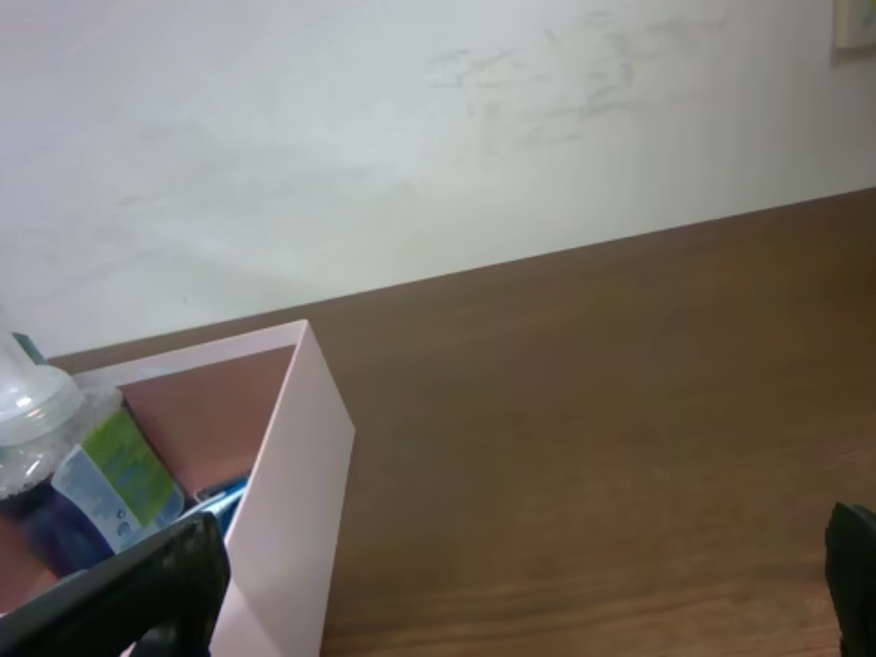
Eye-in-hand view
> In the left-right direction, how far is the bottle @ (70, 475) from the fingers?
Options: left 218 mm | right 218 mm
left 218 mm
> Ignoring left-right and up-down, how far ahead of the fingers along the gripper's axis is the bottle @ (70, 475)?
Options: 159 mm | 744 mm | 74 mm | 344 mm
159 mm
